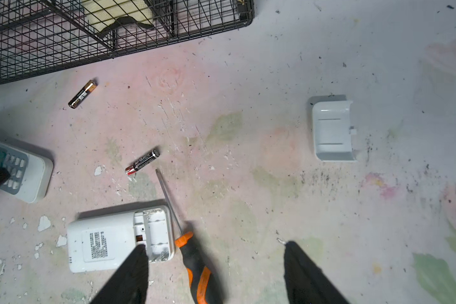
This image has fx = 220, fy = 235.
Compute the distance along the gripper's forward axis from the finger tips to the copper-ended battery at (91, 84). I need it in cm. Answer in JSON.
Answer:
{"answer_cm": 21.9}
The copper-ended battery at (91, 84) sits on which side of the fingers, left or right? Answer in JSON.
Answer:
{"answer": "left"}
